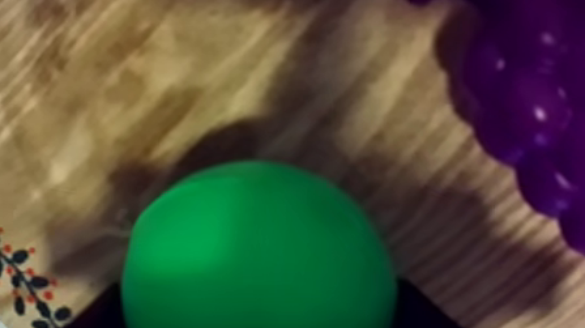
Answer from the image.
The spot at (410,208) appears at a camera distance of 14.1 cm.
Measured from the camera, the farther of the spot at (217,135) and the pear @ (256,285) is the spot at (217,135).
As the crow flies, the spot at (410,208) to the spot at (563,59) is 6.7 cm.
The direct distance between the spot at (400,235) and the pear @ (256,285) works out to 6.2 cm.
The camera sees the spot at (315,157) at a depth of 14.1 cm.
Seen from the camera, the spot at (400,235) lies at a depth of 14.3 cm.
